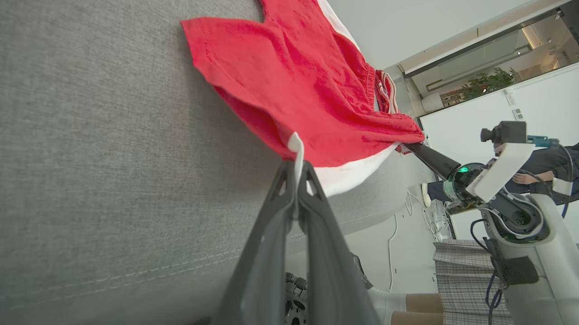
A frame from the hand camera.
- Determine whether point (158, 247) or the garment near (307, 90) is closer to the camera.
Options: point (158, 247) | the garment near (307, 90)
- point (158, 247)
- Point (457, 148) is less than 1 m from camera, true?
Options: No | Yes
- No
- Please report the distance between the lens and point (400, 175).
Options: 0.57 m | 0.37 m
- 0.57 m
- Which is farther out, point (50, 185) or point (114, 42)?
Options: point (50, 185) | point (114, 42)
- point (114, 42)
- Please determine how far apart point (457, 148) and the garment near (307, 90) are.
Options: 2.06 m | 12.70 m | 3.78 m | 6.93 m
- 3.78 m
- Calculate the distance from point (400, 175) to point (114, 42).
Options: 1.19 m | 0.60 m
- 0.60 m
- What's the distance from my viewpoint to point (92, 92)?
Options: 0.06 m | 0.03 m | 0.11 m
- 0.11 m
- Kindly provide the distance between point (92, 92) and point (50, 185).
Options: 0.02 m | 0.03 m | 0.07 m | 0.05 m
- 0.05 m
